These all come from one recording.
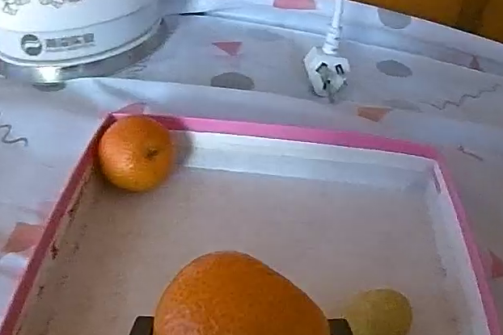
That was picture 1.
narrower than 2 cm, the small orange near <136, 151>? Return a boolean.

False

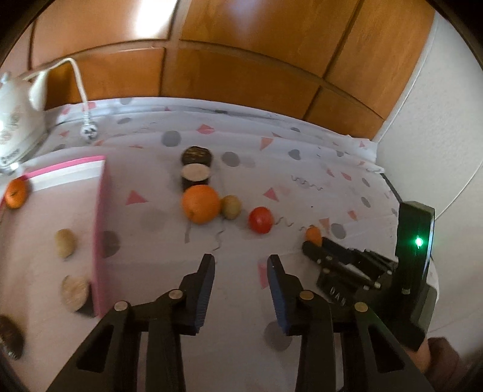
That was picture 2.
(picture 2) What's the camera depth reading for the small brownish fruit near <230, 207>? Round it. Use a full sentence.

The small brownish fruit near <230, 207> is at a depth of 21 cm.

